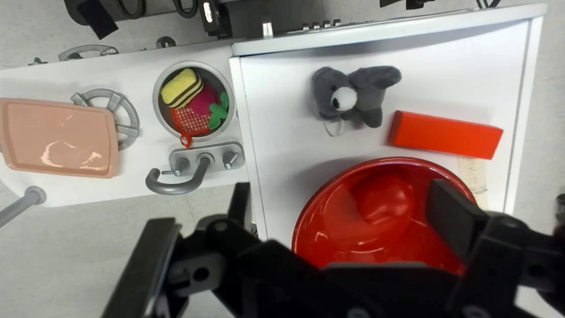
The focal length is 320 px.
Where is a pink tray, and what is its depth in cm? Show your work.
Pixel: (58, 136)
Edge pixels: (55, 174), (61, 103)
Span in pixels = √((61 − 55)² + (174 − 103)²) = 71 px
Physical span ≈ 14.8 cm
Distance from the camera = focal length × physical span ÷ span in pixels = 320 × 14.8 ÷ 71 = 66.7 cm
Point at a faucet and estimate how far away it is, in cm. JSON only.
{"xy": [199, 172], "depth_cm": 60.0}
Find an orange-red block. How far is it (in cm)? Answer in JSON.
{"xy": [446, 135], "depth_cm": 27.9}
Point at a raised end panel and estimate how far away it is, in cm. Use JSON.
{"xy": [380, 33], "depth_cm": 21.4}
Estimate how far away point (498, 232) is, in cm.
10.9
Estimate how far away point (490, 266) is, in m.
0.09
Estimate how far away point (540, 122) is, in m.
1.14
